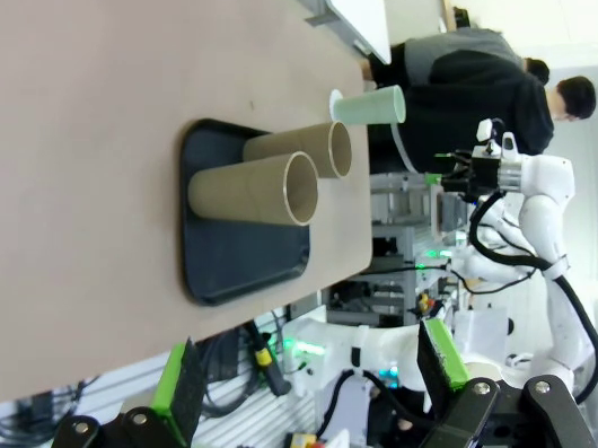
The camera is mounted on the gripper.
Query: how wide the tan cup at [270, 191] is? Roughly is fine.
Result: The tan cup at [270, 191]: about 71 mm.
Query: From the image, estimate how long the tan cup at [270, 191] really is. Roughly is fine.
Result: close to 169 mm
Query: What depth does the camera see the tray at [232, 258] at? Roughly is fine.
Result: Its depth is about 610 mm.
